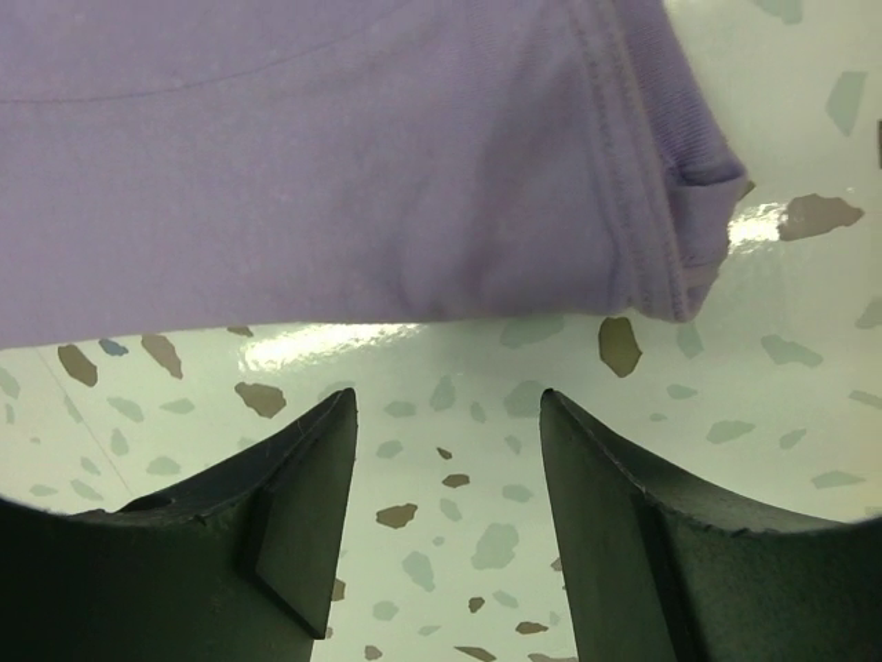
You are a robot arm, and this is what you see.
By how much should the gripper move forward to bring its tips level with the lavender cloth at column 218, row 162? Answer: 6.6 cm.
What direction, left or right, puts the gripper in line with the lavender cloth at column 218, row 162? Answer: Left.
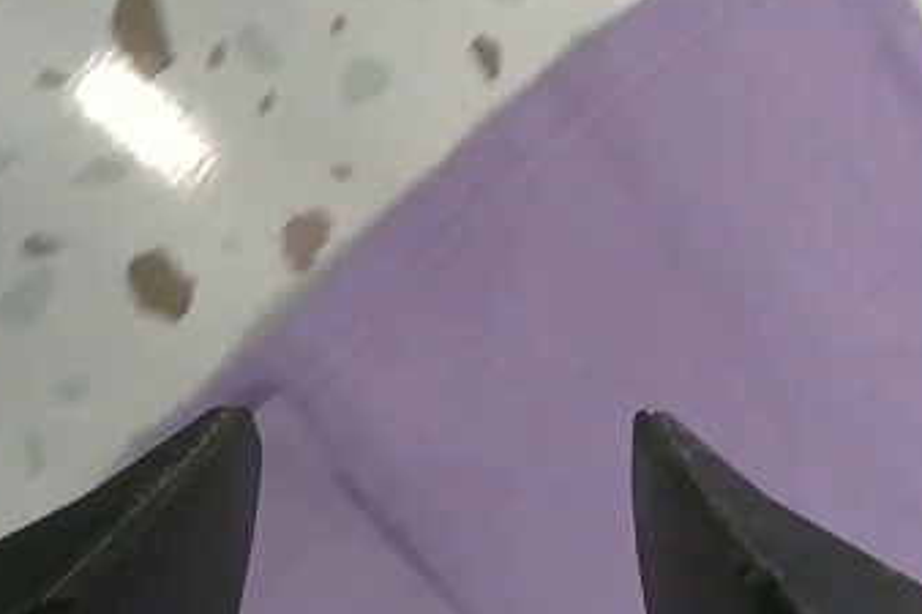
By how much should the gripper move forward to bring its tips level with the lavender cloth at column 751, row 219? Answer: 14.2 cm.
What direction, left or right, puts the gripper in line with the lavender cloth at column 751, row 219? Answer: Right.
